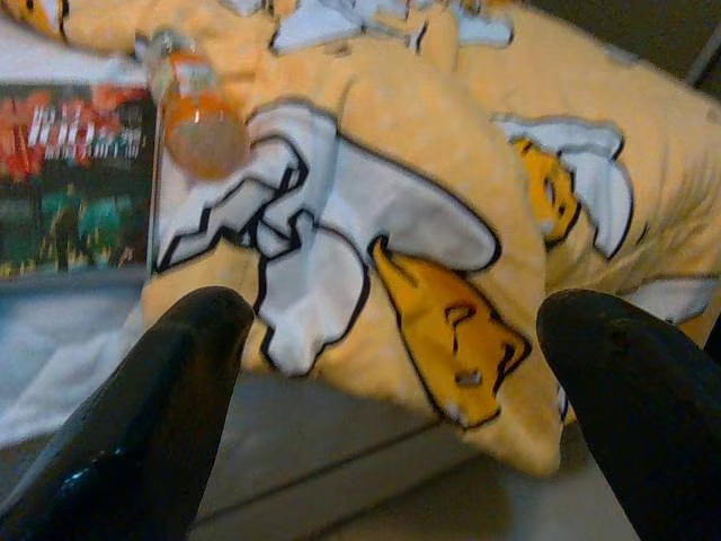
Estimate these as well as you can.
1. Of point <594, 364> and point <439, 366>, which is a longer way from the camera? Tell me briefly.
Farther: point <439, 366>
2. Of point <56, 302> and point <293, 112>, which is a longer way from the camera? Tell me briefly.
Farther: point <293, 112>
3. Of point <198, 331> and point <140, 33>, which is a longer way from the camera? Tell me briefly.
Farther: point <140, 33>
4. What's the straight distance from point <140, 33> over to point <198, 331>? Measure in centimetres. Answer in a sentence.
That's roughly 47.4 centimeters.
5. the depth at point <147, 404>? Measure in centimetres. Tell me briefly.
About 6.1 centimeters.
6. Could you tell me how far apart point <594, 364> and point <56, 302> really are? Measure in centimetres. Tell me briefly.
roughly 31.1 centimeters
